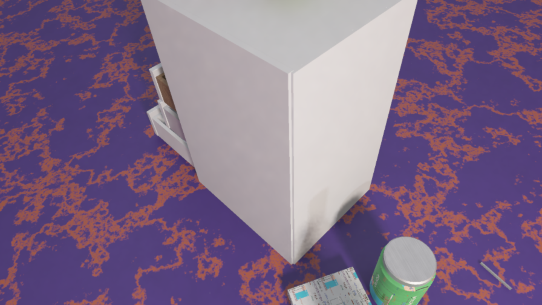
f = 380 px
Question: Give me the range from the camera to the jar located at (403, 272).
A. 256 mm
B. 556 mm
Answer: B. 556 mm

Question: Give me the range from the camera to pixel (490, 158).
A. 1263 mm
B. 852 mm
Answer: B. 852 mm

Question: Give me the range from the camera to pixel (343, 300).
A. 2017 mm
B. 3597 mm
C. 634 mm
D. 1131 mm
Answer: C. 634 mm

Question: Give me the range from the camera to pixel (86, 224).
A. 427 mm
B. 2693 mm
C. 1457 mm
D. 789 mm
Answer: D. 789 mm

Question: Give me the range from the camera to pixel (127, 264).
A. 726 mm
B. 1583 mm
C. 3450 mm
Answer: A. 726 mm

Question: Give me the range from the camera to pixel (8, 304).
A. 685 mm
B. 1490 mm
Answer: A. 685 mm

